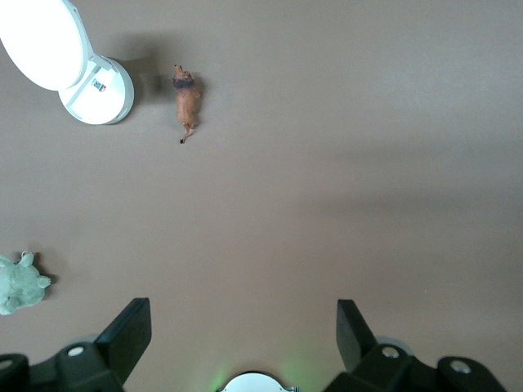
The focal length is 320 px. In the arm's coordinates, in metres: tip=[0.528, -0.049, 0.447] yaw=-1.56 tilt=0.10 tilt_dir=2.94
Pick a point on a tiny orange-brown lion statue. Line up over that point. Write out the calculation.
Tiny orange-brown lion statue: pixel (188, 94)
Where the gripper would land: (263, 187)
Offset right in the image ≈ -0.118 m
Offset up in the image ≈ 0.166 m
Image right, in the arm's axes = (cos(yaw), sin(yaw)) = (cos(-1.56), sin(-1.56)) = (0.011, -1.000)
Image up, in the arm's axes = (-sin(yaw), cos(yaw)) = (1.000, 0.011)
Move = offset right × image right + offset up × image up = -0.118 × (0.011, -1.000) + 0.166 × (1.000, 0.011) = (0.165, 0.120) m
Goal = tip + move = (0.528, -0.049) + (0.165, 0.120) = (0.693, 0.071) m
Length of the move = √(0.165² + 0.120²) = 0.204 m
Lined up to begin with (within 0.02 m)? 0.204 ≥ 0.02, so no
